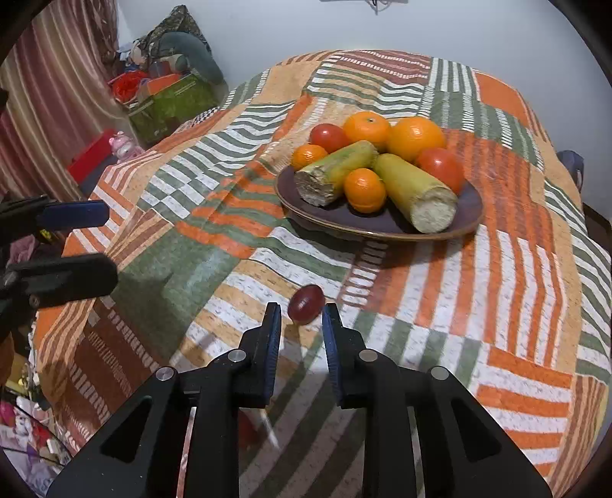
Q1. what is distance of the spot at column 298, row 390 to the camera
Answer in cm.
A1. 11.9 centimeters

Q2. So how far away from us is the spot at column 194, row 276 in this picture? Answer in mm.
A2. 186 millimeters

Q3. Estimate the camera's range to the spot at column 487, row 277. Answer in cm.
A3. 12.6 centimeters

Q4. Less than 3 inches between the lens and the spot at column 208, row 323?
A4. no

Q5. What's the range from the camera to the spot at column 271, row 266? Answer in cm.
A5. 17.5 centimeters

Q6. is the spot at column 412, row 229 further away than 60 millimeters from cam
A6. yes

